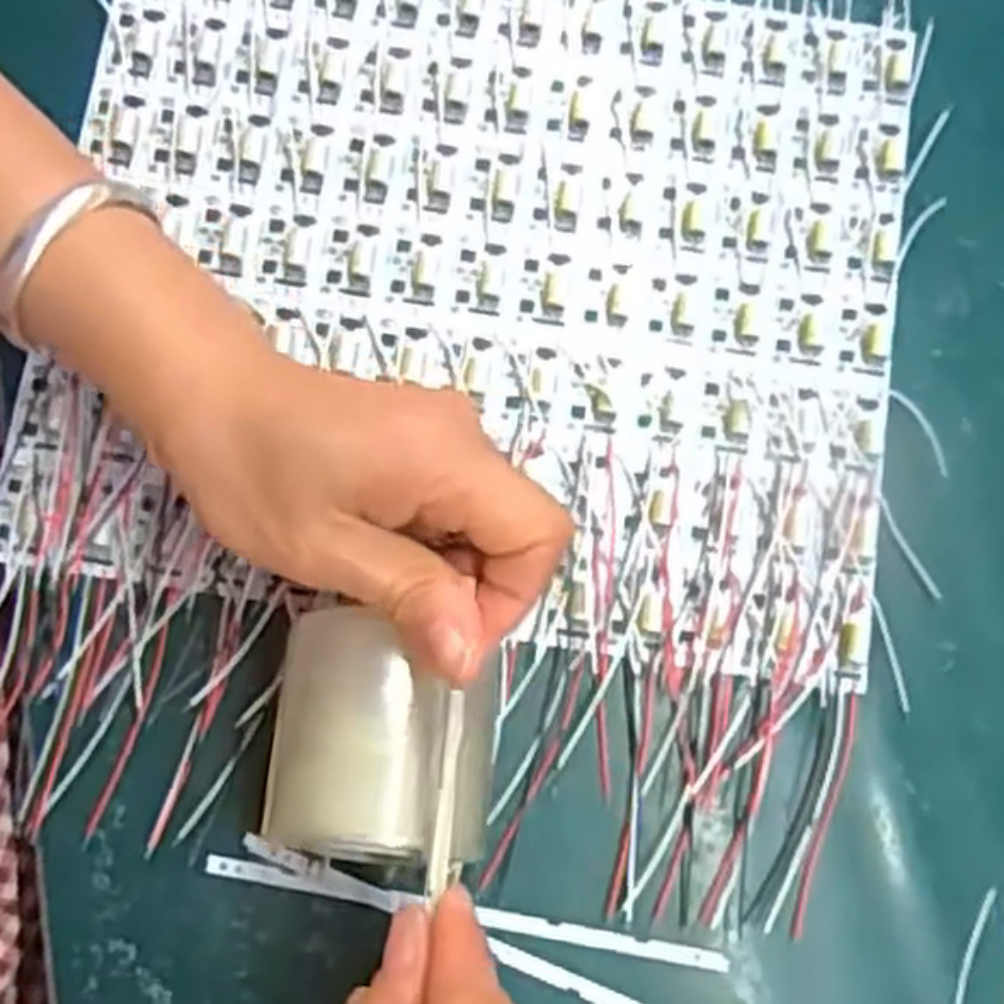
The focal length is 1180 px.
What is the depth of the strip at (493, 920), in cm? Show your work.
Endpoints: (206, 861), (729, 965)
Actual size ≈ 16.4 cm
Size in the image = √((729 - 206)² + (965 - 861)²) = 533 px
Distance = focal length · actual size / size in the image = 1180 · 16.4 / 533 = 36.3 cm
